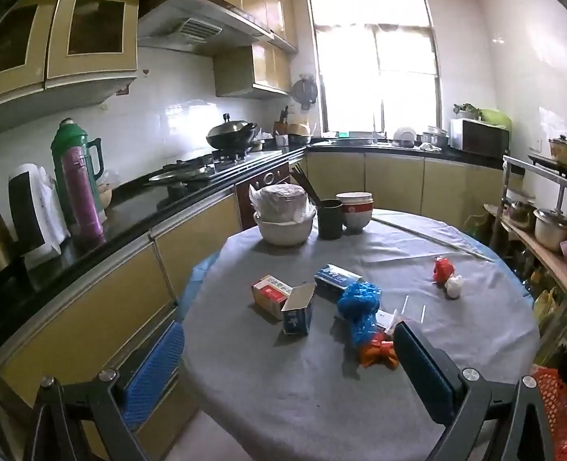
the point at <227, 332> distance from viewpoint (millimetres)	414
more remote of the point at <416, 177> and the point at <246, 171>	point at <416, 177>
estimated depth of the point at <166, 264> (millimetres)	638
